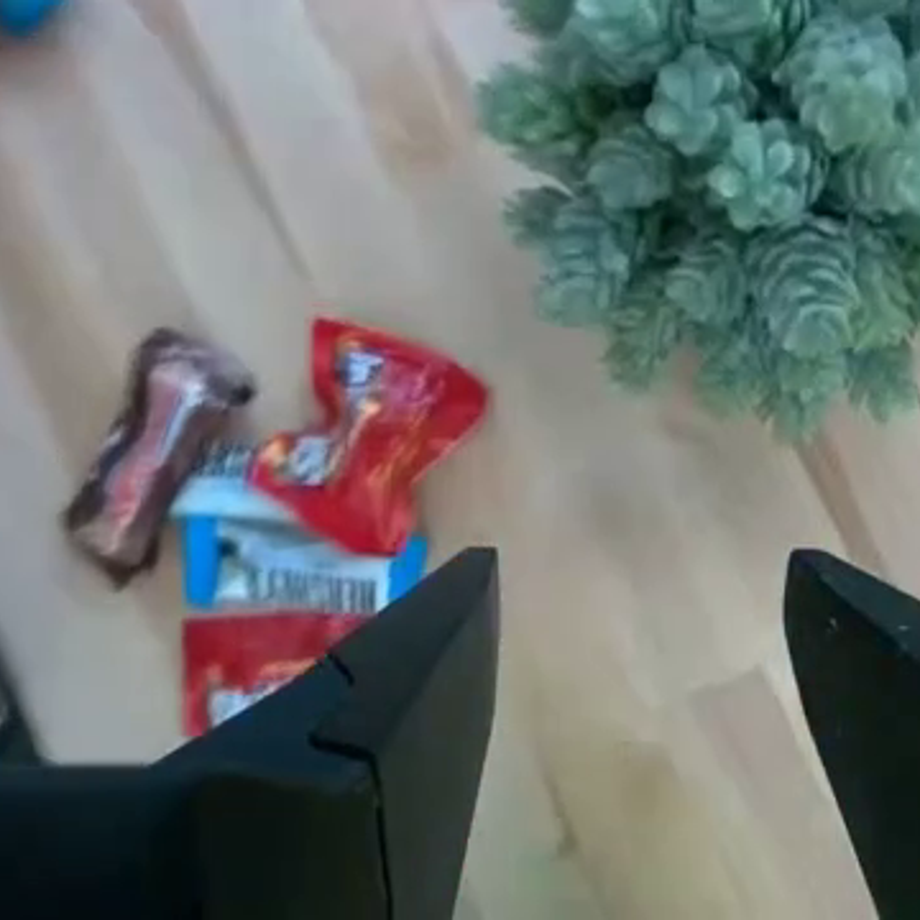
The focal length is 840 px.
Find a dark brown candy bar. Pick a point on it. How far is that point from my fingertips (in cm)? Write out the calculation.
Where the fingertips would meet: pixel (667, 595), depth ≈ 10.9 cm
Dark brown candy bar: pixel (190, 384), depth ≈ 30.0 cm
Ahead = object depth − fingertip depth = 30.0 − 10.9 = 19.1 cm
Right of the fingertips ≈ -15.4 cm
Down from the fingertips ≈ -4.3 cm
Distance = √(ahead² + right² + down²) = √(19.1² + (-15.4)² + (-4.3)²) = 24.9 cm
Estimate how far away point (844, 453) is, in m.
0.287
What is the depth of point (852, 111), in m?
0.148
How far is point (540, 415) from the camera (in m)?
0.303
